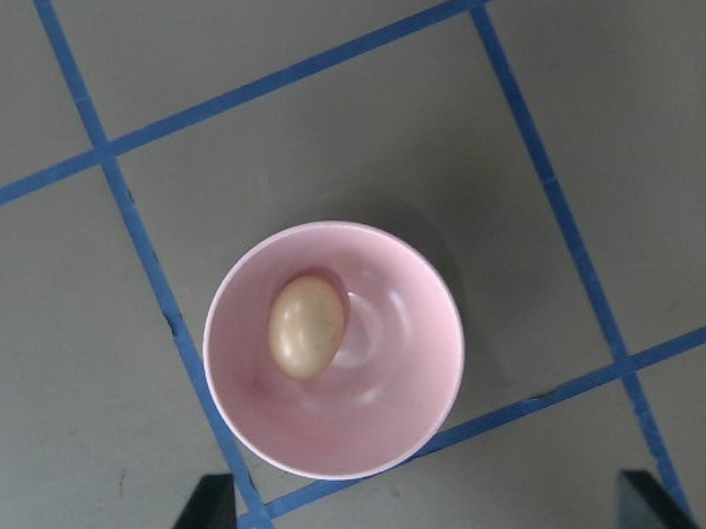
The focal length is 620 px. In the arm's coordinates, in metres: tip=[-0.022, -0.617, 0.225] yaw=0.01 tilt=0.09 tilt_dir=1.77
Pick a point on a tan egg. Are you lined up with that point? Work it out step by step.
Tan egg: at (308, 325)
Where the gripper would land: (400, 357)
Offset right in the image: about -0.053 m
Offset up in the image: about 0.021 m
Image right, in the arm's axes = (cos(yaw), sin(yaw)) = (cos(0.01), sin(0.01)) = (1.000, 0.010)
Image up, in the arm's axes = (-sin(yaw), cos(yaw)) = (-0.010, 1.000)
Move = offset right * image right + offset up * image up = -0.053 * (1.000, 0.010) + 0.021 * (-0.010, 1.000) = (-0.053, 0.020) m
Goal = tip + move = (-0.022, -0.617) + (-0.053, 0.020) = (-0.075, -0.597) m
Length of the move = sqrt((-0.053)^2 + 0.020^2) = 0.057 m
Lined up (within 0.02 m)? 0.057 >= 0.02, so no
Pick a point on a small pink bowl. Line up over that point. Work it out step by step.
Small pink bowl: at (396, 403)
Where the gripper would land: (400, 357)
Offset right in the image: about -0.003 m
Offset up in the image: about -0.025 m
Image right, in the arm's axes = (cos(yaw), sin(yaw)) = (cos(0.01), sin(0.01)) = (1.000, 0.010)
Image up, in the arm's axes = (-sin(yaw), cos(yaw)) = (-0.010, 1.000)
Move = offset right * image right + offset up * image up = -0.003 * (1.000, 0.010) + (-0.025) * (-0.010, 1.000) = (-0.003, -0.025) m
Goal = tip + move = (-0.022, -0.617) + (-0.003, -0.025) = (-0.025, -0.642) m
Length of the move = sqrt((-0.003)^2 + (-0.025)^2) = 0.025 m
Lined up before the move (within 0.02 m)? 0.025 >= 0.02, so no
